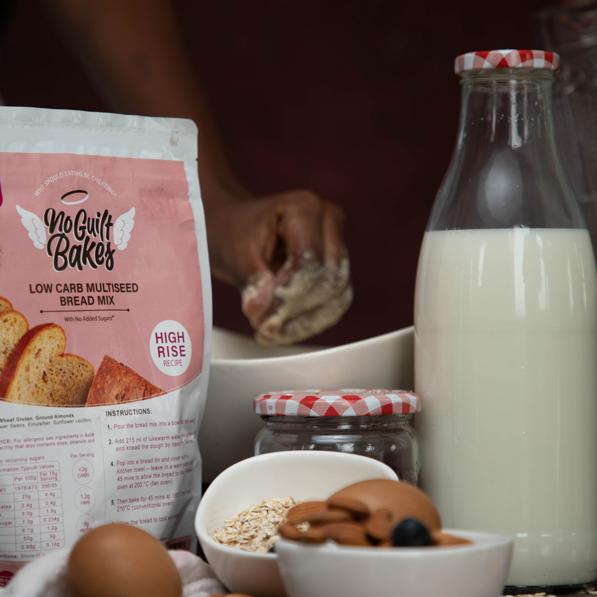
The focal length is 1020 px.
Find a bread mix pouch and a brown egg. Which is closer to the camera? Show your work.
Bread mix pouch: pixel (63, 326), depth ≈ 55.6 cm
Brown egg: pixel (393, 501), depth ≈ 44.2 cm
Depths: 44.2 < 55.6
Closer to the camera: brown egg
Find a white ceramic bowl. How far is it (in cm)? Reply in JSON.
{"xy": [281, 374], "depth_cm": 61.9}
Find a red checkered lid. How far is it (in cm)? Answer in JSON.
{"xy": [337, 403], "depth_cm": 53.7}
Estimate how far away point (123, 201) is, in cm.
58.3
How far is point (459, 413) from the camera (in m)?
0.549
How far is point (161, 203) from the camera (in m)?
0.599
